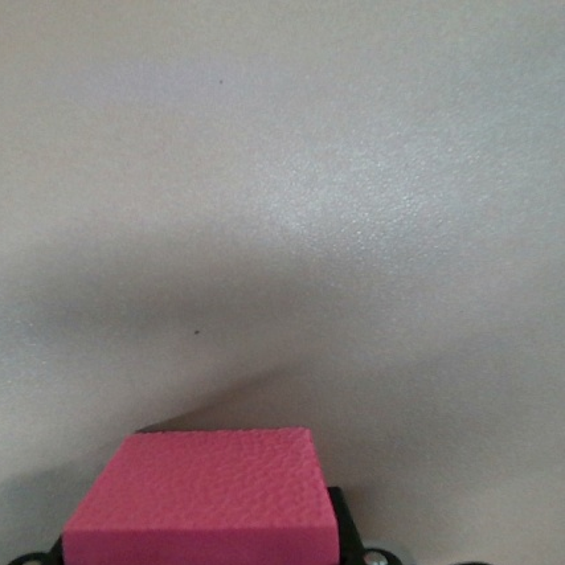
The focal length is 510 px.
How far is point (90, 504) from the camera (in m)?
0.121
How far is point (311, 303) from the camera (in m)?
0.161
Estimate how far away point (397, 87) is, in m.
0.152
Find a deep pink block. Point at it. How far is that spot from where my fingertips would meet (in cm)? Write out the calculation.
Where the fingertips would meet: at (216, 506), depth ≈ 16.4 cm
Deep pink block: at (204, 535), depth ≈ 11.0 cm
Forward = object depth - fingertip depth = 11.0 - 16.4 = -5.4 cm
Right of the fingertips ≈ 0.1 cm
Down from the fingertips ≈ -1.3 cm
Straight-line distance = √(forward² + right² + down²) = √((-5.4)² + 0.1² + (-1.3)²) = 5.6 cm
